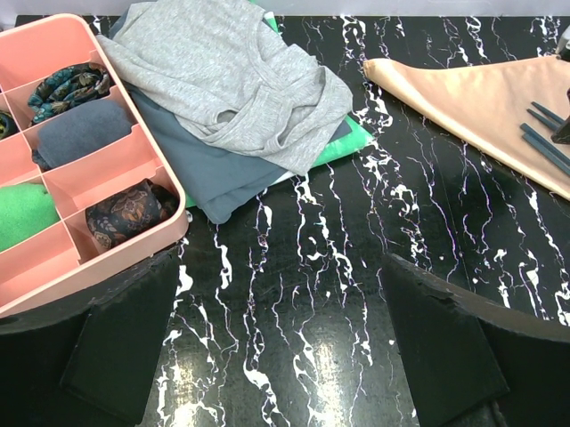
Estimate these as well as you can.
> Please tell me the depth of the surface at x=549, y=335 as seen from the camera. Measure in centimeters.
Somewhere near 6.5cm.
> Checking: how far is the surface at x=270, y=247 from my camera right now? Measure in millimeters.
Roughly 424mm from the viewpoint.
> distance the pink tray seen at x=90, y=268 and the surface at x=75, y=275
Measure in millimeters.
I get 14mm.
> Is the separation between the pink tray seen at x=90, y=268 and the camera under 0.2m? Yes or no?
no
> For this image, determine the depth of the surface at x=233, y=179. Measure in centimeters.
That's 40.7cm.
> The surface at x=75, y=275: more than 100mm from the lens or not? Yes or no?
yes
